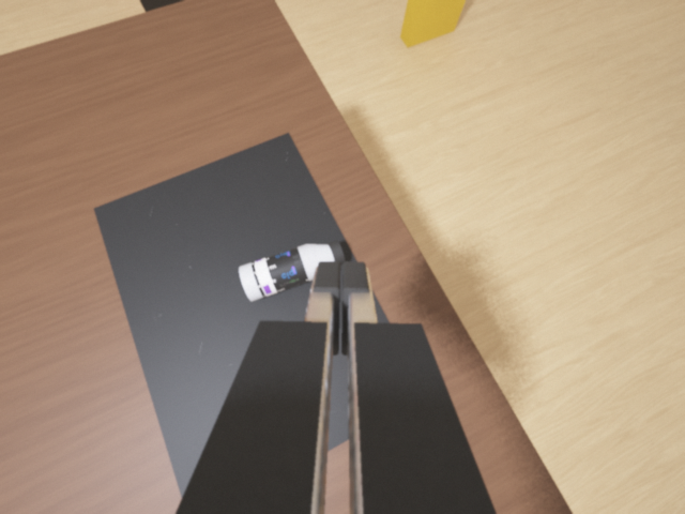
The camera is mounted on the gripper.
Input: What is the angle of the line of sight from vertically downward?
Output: 17°
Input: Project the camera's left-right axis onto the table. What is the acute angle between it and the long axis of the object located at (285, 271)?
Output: 20°
